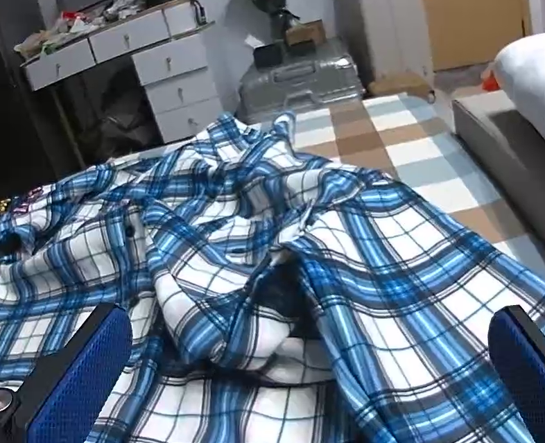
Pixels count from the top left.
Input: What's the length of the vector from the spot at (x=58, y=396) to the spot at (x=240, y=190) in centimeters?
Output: 42.4
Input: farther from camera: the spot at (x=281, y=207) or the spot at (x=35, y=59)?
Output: spot at (x=35, y=59)
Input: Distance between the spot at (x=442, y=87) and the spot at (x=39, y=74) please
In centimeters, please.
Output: 185.5
